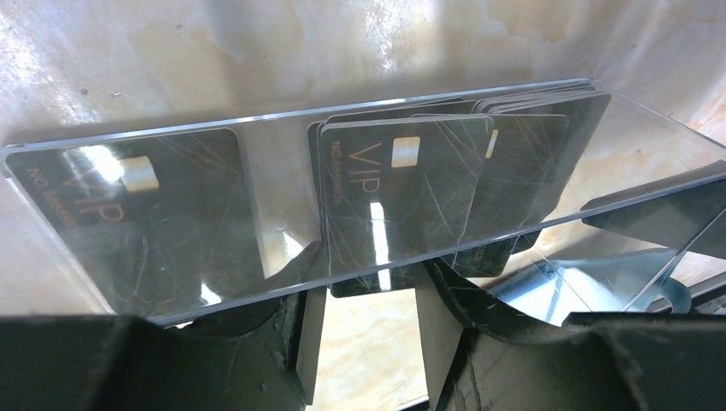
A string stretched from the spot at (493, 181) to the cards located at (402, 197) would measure 37 millimetres.
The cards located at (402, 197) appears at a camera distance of 131 millimetres.
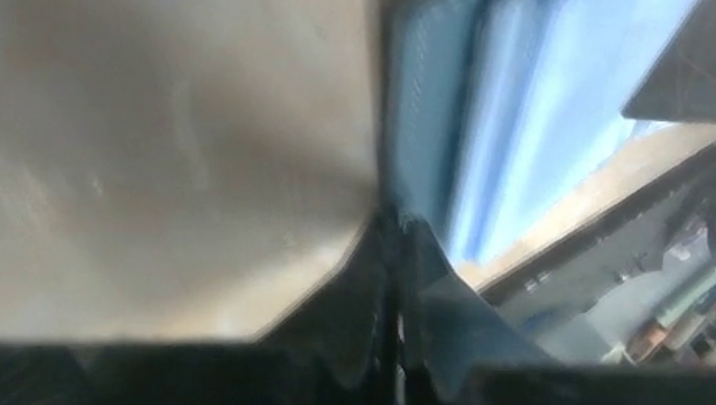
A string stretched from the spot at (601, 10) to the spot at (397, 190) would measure 53 millimetres.
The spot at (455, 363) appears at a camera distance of 73 millimetres.
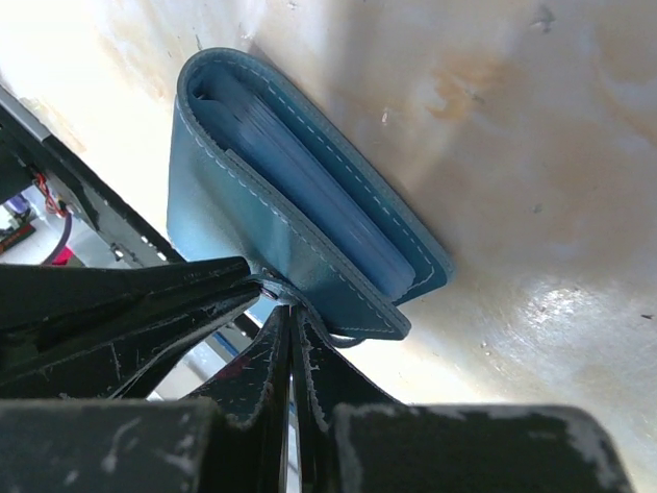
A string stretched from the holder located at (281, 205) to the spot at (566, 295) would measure 60 millimetres.
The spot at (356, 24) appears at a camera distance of 76 millimetres.
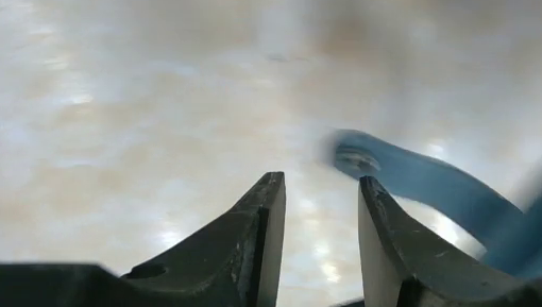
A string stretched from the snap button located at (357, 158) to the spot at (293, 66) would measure 62 millimetres.
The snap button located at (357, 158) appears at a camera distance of 229 millimetres.
